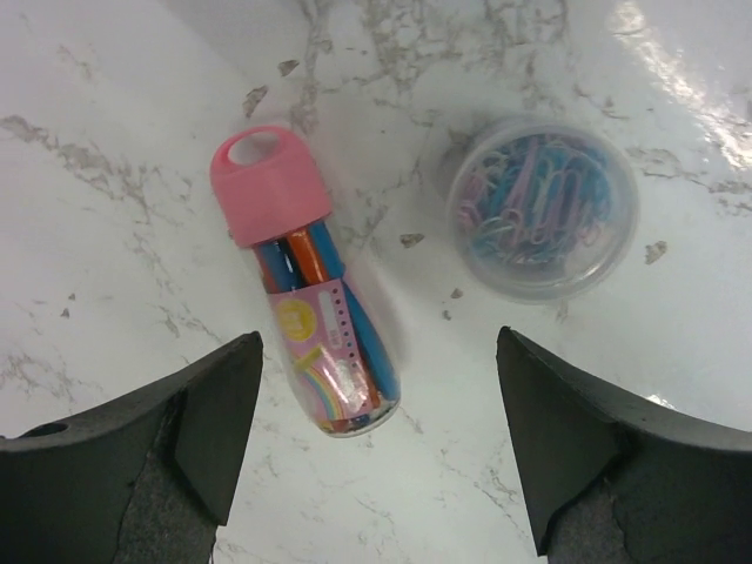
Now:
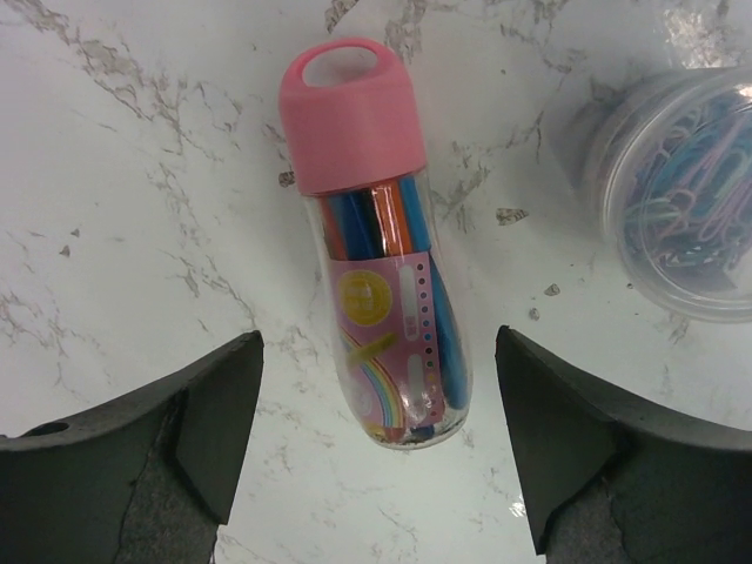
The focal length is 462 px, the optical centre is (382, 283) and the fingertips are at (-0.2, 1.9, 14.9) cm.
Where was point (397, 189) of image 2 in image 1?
[309, 234]
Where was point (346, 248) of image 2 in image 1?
[277, 283]
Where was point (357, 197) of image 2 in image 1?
[280, 244]
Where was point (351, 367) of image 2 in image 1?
[297, 376]
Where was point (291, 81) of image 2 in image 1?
[218, 164]
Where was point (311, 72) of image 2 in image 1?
[235, 153]
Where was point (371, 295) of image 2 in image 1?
[299, 318]
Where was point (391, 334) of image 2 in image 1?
[320, 345]
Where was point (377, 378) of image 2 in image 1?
[316, 382]
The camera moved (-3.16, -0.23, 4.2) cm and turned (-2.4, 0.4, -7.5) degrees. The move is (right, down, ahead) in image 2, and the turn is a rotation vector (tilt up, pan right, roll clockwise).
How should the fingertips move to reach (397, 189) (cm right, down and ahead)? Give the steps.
Same point in image 1: (309, 234)
Lens distortion: small
Corrected for the turn = (309, 234) rotated by (2.4, -0.4, 7.5) degrees = (314, 205)
Disparity in x = 314 − 397 = -83 px
Pixels from centre = 314 − 382 = -68 px
Depth = (focal length × move right − pixels from centre × move ahead) ÷ disparity = (462 × (-3.16) − (-68) × 4.2) ÷ (-83) = (-1459.92 − (-285.6)) ÷ (-83) = -1174.32 ÷ (-83) = 14.1 cm
Right of the camera = (x − centre x) × depth ÷ focal length = (397 − 382) × 14.1 ÷ 462 = 0.5 cm
Down from the camera = (y − centre y) × depth ÷ focal length = (189 − 283) × 14.1 ÷ 462 = -2.9 cm
Offset = (right, down, depth) − fingertips = (0.5, -2.9, 14.1) − (-0.2, 1.9, 14.9) = (0.7, -4.8, -0.8) cm
Between the fingers? no
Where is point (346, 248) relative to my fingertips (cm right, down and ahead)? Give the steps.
Same point in image 1: (277, 283)
Lens distortion: small
Corrected for the turn = (277, 283) rotated by (2.4, -0.4, 7.5) degrees = (276, 250)
Disparity in x = 276 − 346 = -70 px
Pixels from centre = 276 − 382 = -106 px
Depth = (focal length × move right − pixels from centre × move ahead) ÷ disparity = (462 × (-3.16) − (-106) × 4.2) ÷ (-70) = (-1459.92 − (-445.2)) ÷ (-70) = -1014.72 ÷ (-70) = 14.5 cm
Right of the camera = (x − centre x) × depth ÷ focal length = (346 − 382) × 14.5 ÷ 462 = -1.1 cm
Down from the camera = (y − centre y) × depth ÷ focal length = (248 − 283) × 14.5 ÷ 462 = -1.1 cm
Offset = (right, down, depth) − fingertips = (-1.1, -1.1, 14.5) − (-0.2, 1.9, 14.9) = (-0.9, -3.0, -0.4) cm
Between the fingers? no
